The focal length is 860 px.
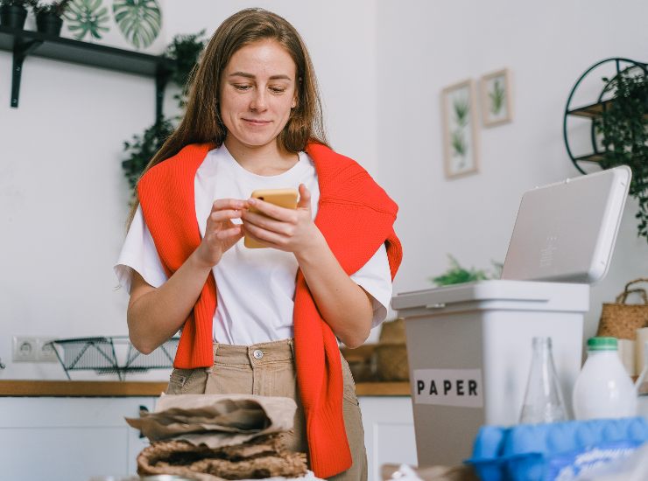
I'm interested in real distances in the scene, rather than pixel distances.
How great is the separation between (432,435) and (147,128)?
2.28 meters

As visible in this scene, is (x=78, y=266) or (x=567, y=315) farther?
(x=78, y=266)

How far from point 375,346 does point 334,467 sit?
2.12m

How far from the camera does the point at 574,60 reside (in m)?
2.93

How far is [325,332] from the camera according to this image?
1222 mm

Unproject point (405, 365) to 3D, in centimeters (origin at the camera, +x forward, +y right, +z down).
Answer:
(294, 28, 43)

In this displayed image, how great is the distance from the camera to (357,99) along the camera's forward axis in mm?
3809

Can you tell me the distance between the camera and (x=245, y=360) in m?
1.19

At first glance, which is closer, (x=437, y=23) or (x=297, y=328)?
(x=297, y=328)

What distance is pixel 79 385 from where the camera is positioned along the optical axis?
239 centimetres

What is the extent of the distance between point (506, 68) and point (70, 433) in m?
1.97

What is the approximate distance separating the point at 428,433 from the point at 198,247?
41 centimetres

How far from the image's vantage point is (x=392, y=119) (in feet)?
12.3

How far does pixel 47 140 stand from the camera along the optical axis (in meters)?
3.05

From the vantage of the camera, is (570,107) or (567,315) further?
(570,107)

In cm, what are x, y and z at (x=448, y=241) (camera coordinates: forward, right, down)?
(336, 49, 1)

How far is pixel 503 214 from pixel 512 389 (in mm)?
2125

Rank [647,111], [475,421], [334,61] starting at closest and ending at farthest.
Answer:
[475,421], [647,111], [334,61]

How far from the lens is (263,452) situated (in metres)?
0.90

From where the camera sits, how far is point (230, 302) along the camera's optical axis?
48.0 inches

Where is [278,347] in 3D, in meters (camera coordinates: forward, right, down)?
(1.20, -0.06, 0.15)

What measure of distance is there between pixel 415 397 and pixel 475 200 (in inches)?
83.5

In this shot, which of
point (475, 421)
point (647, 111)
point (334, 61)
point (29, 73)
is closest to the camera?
point (475, 421)
